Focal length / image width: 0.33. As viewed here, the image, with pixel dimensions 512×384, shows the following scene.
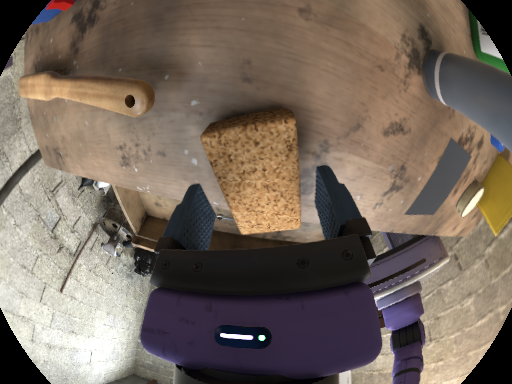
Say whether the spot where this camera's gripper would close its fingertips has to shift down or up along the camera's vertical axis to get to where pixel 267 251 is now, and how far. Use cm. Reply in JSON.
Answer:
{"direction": "down", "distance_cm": 2.3}

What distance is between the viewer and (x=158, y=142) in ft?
0.43

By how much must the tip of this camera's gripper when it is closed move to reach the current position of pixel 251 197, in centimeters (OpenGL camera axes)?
(-0.7, -0.3, -0.3)

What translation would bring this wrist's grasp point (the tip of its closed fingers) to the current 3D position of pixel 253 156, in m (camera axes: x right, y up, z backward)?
(-0.005, 0.024, 0.022)

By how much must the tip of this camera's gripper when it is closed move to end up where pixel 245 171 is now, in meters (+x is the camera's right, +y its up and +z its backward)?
(-0.010, 0.015, 0.014)

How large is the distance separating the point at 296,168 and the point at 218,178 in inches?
2.23

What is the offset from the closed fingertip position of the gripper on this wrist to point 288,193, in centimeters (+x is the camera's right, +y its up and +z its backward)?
(2.2, 0.0, 0.1)

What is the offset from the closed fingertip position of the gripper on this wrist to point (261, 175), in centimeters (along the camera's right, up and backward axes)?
(0.1, 1.3, 1.2)

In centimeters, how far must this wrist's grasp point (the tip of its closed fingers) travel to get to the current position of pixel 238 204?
2.2

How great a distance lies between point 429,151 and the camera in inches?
4.71

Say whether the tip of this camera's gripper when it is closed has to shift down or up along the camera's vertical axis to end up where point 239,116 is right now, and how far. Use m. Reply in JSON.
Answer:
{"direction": "up", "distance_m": 0.056}

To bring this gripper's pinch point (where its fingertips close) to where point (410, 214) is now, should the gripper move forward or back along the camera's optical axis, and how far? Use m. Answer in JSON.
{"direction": "forward", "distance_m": 0.061}

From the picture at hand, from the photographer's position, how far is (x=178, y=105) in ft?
0.36

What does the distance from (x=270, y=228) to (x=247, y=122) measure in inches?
4.03

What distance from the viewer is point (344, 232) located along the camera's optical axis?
76 mm

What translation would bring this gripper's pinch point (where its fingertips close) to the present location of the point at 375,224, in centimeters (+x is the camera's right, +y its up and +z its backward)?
(17.6, -4.8, -7.5)

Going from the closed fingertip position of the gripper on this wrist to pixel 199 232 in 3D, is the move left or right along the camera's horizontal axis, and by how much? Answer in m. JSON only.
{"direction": "left", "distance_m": 0.043}

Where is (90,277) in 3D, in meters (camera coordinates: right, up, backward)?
(-1.865, -0.963, -1.066)

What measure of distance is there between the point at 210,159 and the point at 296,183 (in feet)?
0.21

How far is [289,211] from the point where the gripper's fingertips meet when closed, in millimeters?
33
